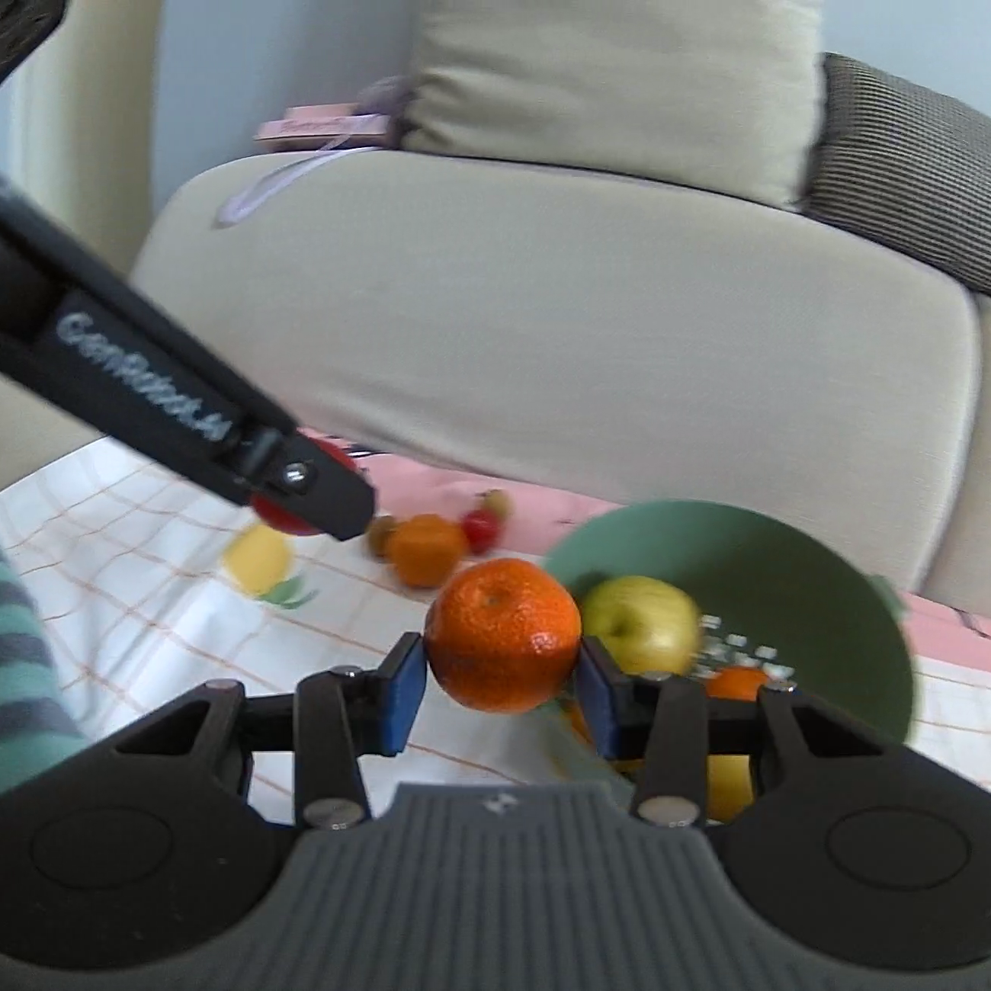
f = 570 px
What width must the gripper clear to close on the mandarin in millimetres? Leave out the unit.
38
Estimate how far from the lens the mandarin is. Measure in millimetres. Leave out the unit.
127
